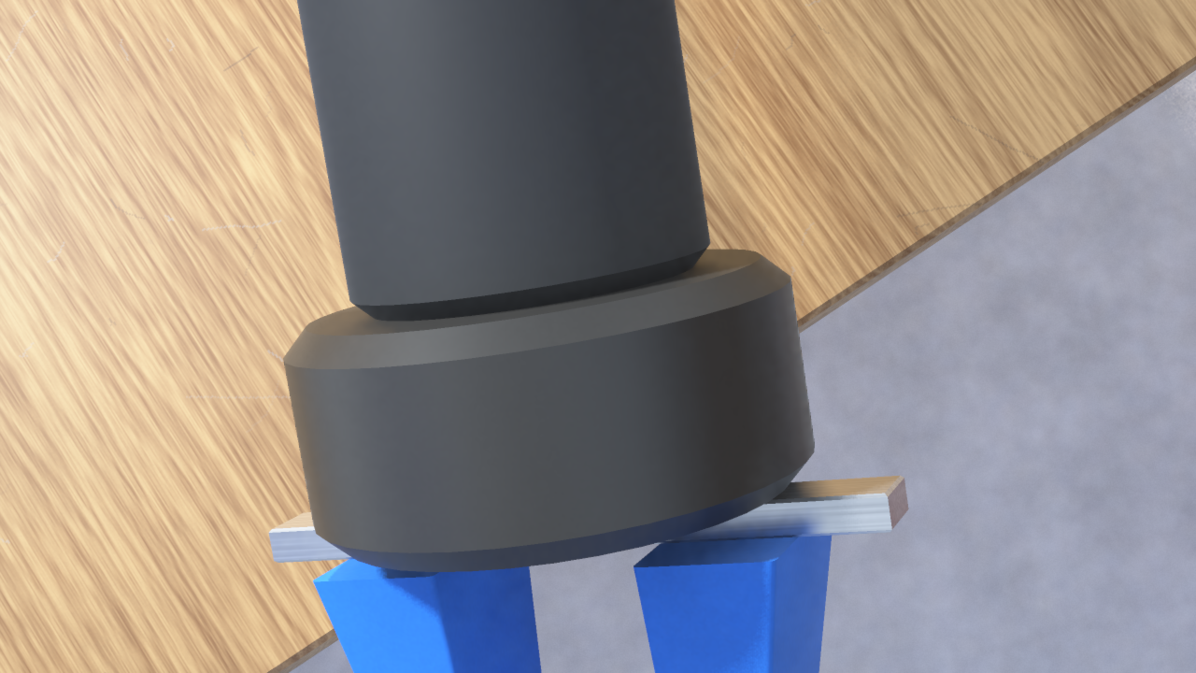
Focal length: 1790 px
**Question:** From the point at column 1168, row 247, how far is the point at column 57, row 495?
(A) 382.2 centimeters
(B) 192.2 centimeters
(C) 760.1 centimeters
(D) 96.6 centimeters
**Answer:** D

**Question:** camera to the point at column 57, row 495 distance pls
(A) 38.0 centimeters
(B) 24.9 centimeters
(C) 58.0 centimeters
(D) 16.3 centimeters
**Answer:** C

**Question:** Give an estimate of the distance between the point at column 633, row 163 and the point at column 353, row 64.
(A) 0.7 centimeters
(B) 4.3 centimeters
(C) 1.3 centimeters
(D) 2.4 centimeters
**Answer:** B

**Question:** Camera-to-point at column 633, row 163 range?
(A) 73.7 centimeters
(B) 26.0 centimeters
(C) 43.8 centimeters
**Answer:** B

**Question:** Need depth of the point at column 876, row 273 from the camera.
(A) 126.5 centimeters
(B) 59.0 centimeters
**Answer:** B

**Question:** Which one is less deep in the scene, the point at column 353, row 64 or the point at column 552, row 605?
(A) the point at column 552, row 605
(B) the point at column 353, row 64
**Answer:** B

